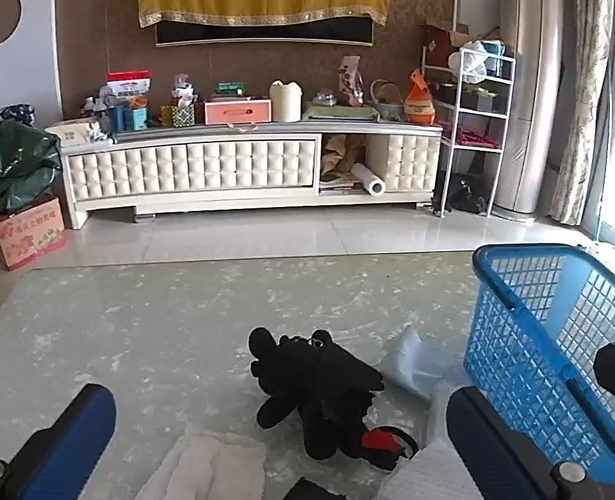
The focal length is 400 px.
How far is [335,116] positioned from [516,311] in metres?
1.50

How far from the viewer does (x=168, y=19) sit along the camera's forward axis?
149.8 centimetres

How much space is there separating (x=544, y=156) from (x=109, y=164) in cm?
214.5

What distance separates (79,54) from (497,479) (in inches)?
84.31

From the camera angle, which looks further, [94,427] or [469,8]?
[469,8]

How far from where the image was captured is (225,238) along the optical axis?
1.55 meters

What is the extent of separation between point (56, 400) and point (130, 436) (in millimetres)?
99

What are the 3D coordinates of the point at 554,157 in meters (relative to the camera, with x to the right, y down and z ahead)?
(1.428, -0.545, 1.895)

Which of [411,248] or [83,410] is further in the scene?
[411,248]

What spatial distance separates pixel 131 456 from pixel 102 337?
6.83 inches

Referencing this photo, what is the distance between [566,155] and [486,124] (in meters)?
0.50

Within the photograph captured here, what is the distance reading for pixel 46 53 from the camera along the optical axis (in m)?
1.46

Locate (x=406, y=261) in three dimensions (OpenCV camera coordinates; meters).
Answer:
(0.153, 0.017, 0.595)

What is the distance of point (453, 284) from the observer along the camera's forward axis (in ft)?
1.79

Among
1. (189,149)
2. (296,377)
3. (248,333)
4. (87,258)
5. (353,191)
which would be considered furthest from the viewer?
(353,191)

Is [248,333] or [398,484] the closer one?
[398,484]

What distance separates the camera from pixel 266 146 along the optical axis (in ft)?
5.28

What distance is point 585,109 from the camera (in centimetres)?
160.0

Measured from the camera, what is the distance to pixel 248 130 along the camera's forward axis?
60.74 inches

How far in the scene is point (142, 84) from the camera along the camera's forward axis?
4.786 ft

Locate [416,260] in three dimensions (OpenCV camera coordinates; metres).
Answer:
(0.172, 0.015, 0.601)

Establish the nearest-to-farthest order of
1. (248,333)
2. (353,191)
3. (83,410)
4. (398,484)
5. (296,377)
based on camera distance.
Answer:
(83,410), (398,484), (296,377), (248,333), (353,191)

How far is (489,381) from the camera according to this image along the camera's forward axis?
33.9 centimetres
